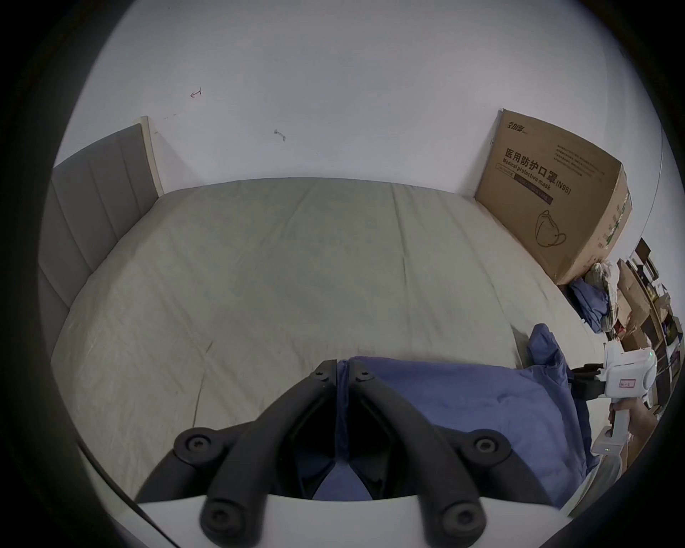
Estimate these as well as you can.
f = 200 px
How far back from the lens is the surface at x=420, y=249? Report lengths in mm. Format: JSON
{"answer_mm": 432}

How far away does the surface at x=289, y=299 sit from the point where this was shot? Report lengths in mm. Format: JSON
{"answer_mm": 304}

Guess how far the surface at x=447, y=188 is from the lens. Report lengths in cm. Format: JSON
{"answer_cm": 82}

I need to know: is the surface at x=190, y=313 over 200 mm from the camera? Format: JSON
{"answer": true}

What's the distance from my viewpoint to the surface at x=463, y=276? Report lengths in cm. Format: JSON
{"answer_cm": 38}

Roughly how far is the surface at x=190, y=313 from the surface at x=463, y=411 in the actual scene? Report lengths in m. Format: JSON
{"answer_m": 0.41}

